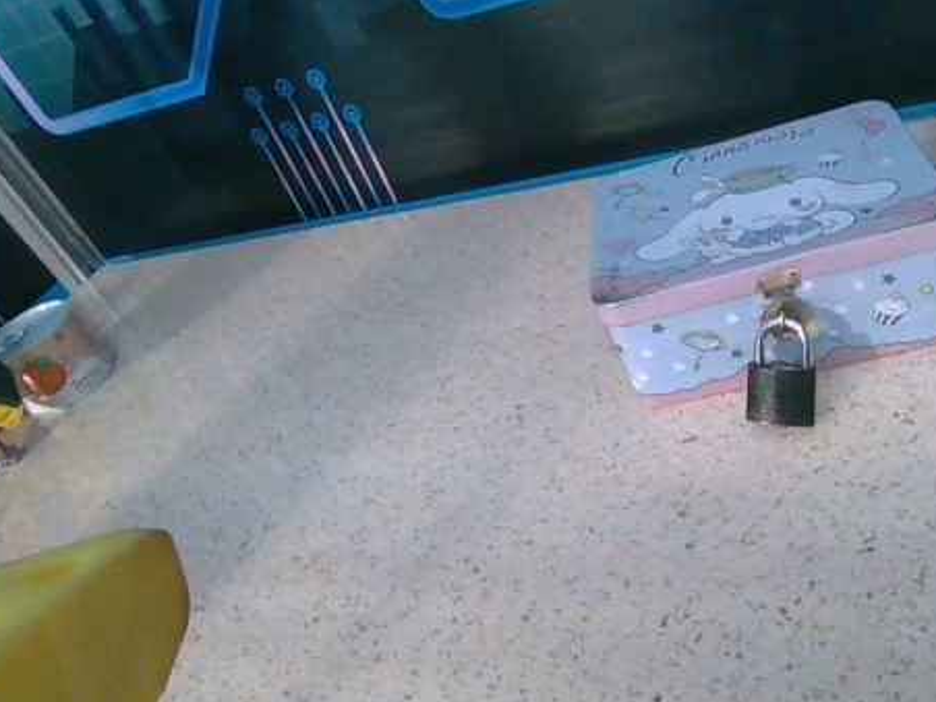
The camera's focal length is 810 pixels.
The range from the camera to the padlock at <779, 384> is 14.9 inches.
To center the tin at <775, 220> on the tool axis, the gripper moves 3.8 inches to the right and 3.2 inches down.
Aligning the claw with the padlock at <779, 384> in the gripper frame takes 3.7 inches to the right and 5.6 inches down.
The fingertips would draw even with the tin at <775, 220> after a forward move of 11.7 inches.
